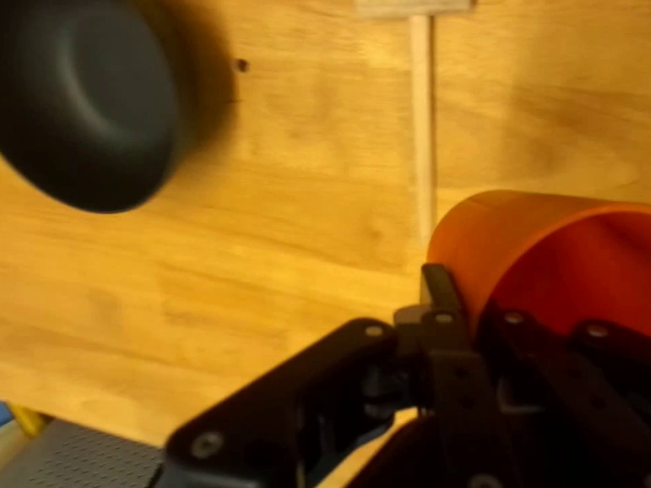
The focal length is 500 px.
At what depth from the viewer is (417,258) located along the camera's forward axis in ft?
1.236

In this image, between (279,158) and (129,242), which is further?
(129,242)

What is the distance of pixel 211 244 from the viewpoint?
439 millimetres

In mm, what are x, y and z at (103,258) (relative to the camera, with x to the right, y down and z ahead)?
(-211, 14, 493)

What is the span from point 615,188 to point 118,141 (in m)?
0.368

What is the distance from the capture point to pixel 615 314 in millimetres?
182

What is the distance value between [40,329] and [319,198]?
1.276 feet

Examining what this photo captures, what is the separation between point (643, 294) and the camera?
173 millimetres

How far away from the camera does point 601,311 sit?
188 millimetres

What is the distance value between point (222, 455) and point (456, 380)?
0.044 meters

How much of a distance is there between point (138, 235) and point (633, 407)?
0.431 meters

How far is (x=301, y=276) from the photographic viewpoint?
42.2 cm

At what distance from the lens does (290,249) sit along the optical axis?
41.3cm

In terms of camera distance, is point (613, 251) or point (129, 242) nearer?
point (613, 251)

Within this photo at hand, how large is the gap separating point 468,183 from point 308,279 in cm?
15.8

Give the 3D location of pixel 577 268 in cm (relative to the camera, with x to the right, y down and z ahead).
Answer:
(10.7, 1.0, 20.4)

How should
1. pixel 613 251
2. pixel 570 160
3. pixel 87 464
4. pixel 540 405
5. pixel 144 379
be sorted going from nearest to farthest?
pixel 540 405 → pixel 613 251 → pixel 570 160 → pixel 144 379 → pixel 87 464

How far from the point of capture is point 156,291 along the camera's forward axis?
1.606ft

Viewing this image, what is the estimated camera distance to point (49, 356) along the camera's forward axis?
595 mm

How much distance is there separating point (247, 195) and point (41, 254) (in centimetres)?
25.4

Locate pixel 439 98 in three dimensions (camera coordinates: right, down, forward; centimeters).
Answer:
(7.4, -9.4, 31.8)

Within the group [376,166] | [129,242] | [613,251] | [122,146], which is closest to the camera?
[613,251]

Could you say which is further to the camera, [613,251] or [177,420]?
[177,420]
